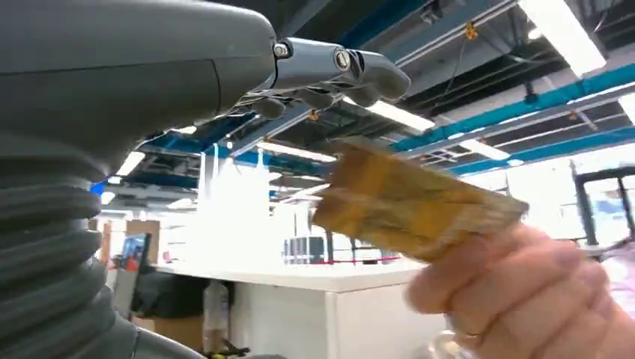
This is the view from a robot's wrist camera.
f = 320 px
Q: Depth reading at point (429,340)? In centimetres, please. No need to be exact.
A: 38cm
